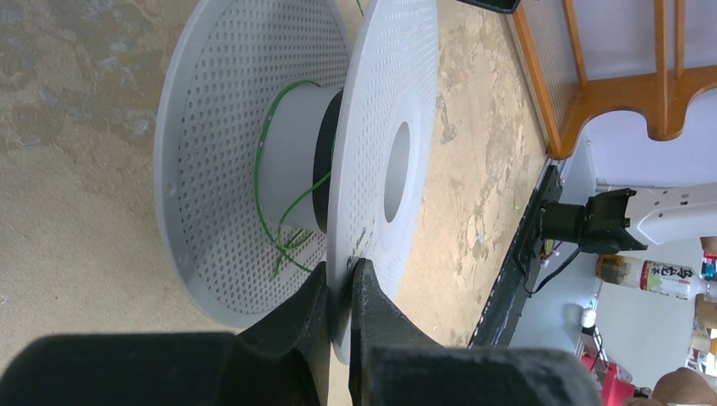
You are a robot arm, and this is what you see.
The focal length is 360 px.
Query: Depth to the point at column 447, row 55, please. Use m. Answer in JSON.
Result: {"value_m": 0.395}
Query: What's the camera's distance to the point at column 55, row 103, in m? Answer in JSON.
Result: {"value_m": 0.172}
Query: How far is the point at column 145, row 117 to the point at column 447, row 55, in m? Answer in JSON.
Result: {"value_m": 0.311}
Query: farther from camera: the point at column 526, row 271 or the point at column 145, row 117? Answer in JSON.
Result: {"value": "point at column 526, row 271"}
Query: Order the point at column 547, row 161 and the point at column 395, row 192 by distance to the camera: which is closest? Answer in JSON.
Result: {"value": "point at column 395, row 192"}
